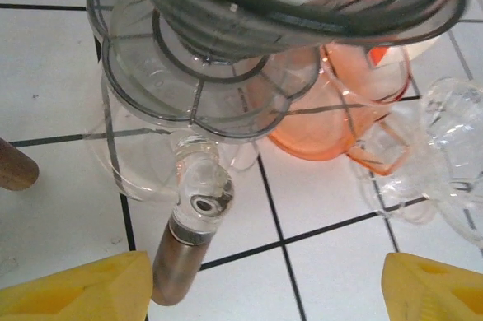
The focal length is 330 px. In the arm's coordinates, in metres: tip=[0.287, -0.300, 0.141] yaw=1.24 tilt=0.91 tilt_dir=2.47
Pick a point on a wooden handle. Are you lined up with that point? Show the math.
Wooden handle: at (19, 169)
Where the gripper would land if lowered vertically: (184, 272)
Gap right in the image ≈ -0.092 m
Gap up in the image ≈ 0.047 m
Image right, in the arm's axes = (cos(yaw), sin(yaw)) = (cos(1.24), sin(1.24)) = (0.325, 0.946)
Image up, in the arm's axes = (-sin(yaw), cos(yaw)) = (-0.946, 0.325)
Move = gap right * image right + gap up * image up = -0.092 * (0.325, 0.946) + 0.047 * (-0.946, 0.325) = (-0.074, -0.072) m
New position = tip + move = (0.287, -0.300) + (-0.074, -0.072) = (0.213, -0.372) m
Length of the move = sqrt((-0.074)^2 + (-0.072)^2) = 0.103 m
Lined up (within 0.02 m)? 0.103 >= 0.02, so no
